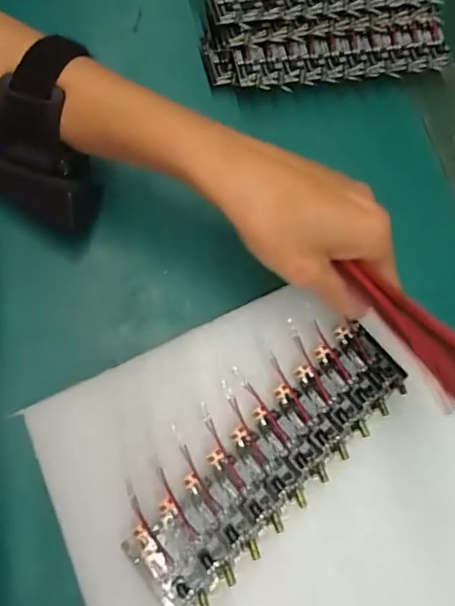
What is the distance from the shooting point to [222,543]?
257mm

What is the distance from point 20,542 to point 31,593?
2.1 centimetres

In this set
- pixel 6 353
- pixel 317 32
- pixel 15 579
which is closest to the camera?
pixel 15 579

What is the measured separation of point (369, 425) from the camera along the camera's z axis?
279 mm

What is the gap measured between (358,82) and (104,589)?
330 mm

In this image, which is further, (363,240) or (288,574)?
(288,574)

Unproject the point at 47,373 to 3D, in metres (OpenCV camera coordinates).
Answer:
(-0.098, 0.037, 0.269)

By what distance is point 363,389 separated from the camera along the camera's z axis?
283mm

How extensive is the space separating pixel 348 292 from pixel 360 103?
0.510 feet

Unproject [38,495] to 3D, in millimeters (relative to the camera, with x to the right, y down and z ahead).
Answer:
(-94, 92, 253)

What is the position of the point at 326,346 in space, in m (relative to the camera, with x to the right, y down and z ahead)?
(0.053, 0.021, 0.283)

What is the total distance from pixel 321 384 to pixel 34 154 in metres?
0.20

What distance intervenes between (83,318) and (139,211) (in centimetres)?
7.1

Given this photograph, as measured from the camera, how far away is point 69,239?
28.1 centimetres

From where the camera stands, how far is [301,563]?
264 millimetres

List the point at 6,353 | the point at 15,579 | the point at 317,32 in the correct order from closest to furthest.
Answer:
the point at 15,579 → the point at 6,353 → the point at 317,32

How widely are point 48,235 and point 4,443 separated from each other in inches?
4.45

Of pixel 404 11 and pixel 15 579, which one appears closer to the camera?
pixel 15 579

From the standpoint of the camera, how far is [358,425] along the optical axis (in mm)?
277

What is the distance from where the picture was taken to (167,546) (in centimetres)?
25.2

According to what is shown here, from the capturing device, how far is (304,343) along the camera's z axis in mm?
281

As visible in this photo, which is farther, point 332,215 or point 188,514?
point 188,514

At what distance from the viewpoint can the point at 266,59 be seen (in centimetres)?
31.8
